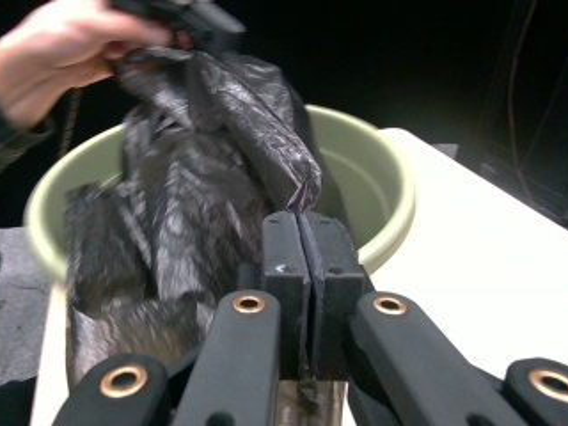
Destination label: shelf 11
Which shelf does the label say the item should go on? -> Shelf 11
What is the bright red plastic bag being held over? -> The plastic bag is black, not red, and it is held over a round, light green container.
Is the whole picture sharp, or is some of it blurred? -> Some of it is blurred, especially the hand at the upper left.
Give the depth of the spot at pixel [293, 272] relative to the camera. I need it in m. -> around 0.080 m
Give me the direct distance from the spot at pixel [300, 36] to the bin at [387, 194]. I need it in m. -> around 1.108 m
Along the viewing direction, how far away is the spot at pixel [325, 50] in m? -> around 1.267 m
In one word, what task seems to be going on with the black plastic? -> Bagging
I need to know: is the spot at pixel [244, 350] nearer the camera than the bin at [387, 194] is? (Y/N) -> Y
